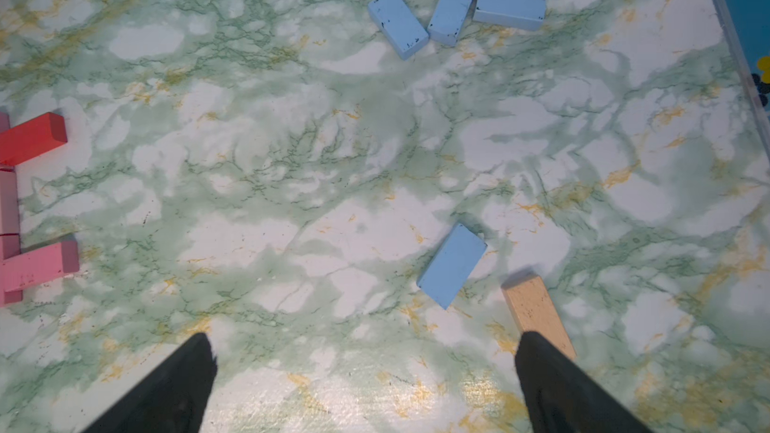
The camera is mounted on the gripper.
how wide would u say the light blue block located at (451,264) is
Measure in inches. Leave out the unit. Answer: 1.2
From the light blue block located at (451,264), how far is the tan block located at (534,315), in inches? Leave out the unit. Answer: 2.8
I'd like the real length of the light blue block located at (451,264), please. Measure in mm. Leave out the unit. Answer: 60
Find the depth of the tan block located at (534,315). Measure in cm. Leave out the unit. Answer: 24.6
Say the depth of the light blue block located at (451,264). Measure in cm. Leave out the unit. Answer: 25.8
